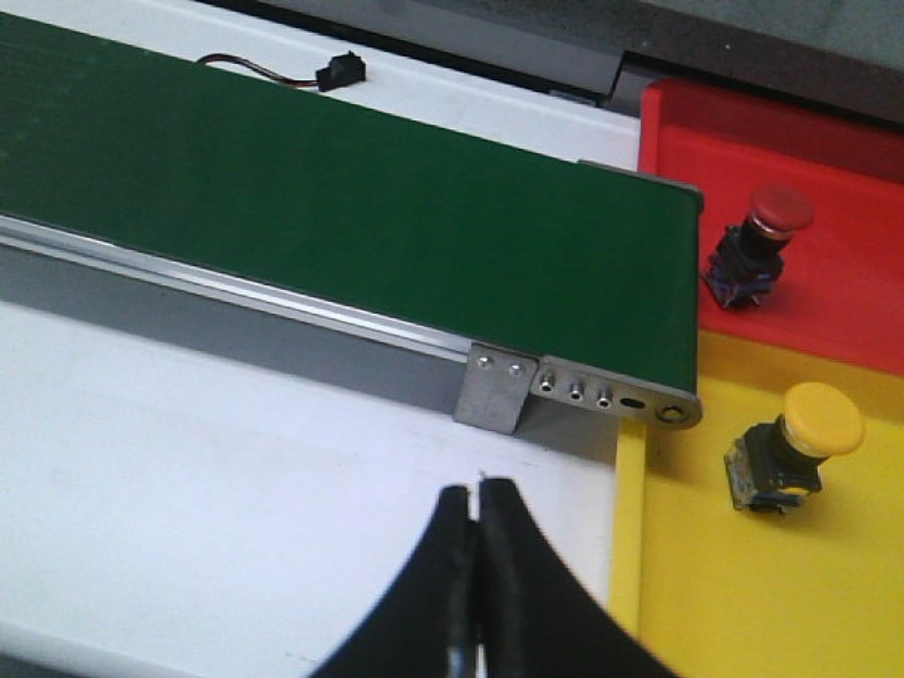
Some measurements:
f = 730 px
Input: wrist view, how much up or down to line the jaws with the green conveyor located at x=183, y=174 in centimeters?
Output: 1.8 cm up
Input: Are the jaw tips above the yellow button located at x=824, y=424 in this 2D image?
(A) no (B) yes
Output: A
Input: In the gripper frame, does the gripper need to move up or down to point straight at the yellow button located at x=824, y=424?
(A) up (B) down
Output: B
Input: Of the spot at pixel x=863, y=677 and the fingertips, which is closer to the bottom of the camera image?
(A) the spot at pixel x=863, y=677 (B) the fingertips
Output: A
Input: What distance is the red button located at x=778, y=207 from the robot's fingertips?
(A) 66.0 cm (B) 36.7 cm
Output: B
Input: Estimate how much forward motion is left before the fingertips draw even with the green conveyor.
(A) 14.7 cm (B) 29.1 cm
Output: B
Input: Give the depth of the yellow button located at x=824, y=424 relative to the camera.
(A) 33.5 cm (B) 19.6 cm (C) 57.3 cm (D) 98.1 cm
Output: A
